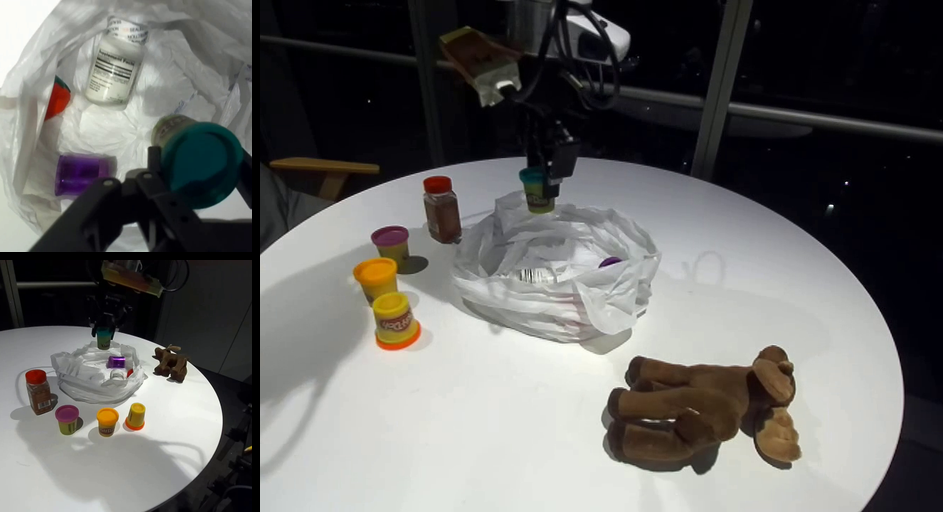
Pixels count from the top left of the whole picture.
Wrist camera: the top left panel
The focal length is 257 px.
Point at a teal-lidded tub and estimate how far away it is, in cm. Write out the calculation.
Location: (201, 161)
Edges: (161, 155), (238, 174)
Size in pixels = √((238 − 161)² + (174 − 155)²) = 79 px
True size ≈ 4.7 cm
Depth = focal length × true size / size in pixels = 257 × 4.7 / 79 = 15.3 cm
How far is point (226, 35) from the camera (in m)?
0.28
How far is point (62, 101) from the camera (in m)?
0.26
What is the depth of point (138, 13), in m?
0.25
